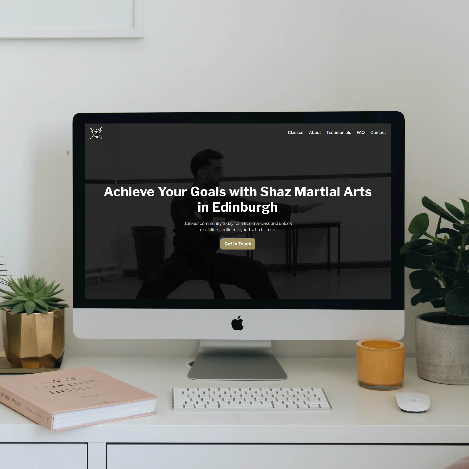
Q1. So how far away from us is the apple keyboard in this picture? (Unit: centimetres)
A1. 124 cm

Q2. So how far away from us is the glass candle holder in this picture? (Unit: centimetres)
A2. 132 cm

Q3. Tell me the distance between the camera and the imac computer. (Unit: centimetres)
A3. 141 cm

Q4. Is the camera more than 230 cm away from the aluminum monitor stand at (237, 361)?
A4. no

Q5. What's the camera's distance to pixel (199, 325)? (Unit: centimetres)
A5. 140 cm

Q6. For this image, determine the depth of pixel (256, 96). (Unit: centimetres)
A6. 156 cm

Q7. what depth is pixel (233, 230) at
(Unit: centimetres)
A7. 141 cm

